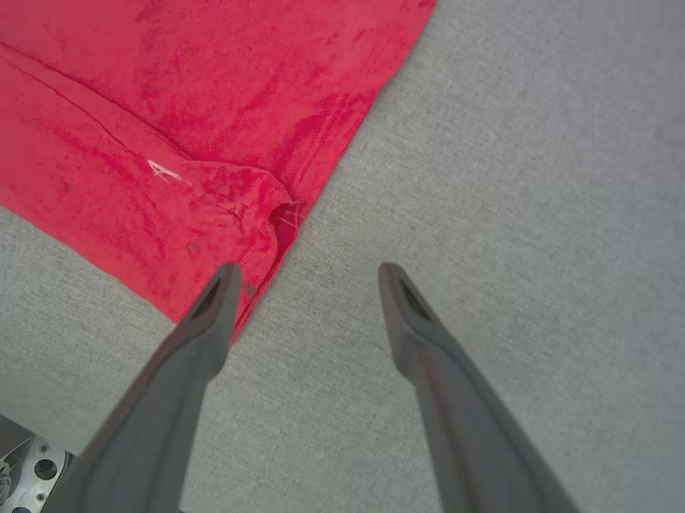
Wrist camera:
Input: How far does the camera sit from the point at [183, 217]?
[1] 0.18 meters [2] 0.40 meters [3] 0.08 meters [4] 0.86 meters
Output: [1]
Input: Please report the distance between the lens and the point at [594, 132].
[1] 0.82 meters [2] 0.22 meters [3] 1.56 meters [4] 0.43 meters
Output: [2]
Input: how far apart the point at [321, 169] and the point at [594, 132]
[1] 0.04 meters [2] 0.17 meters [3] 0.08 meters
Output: [2]
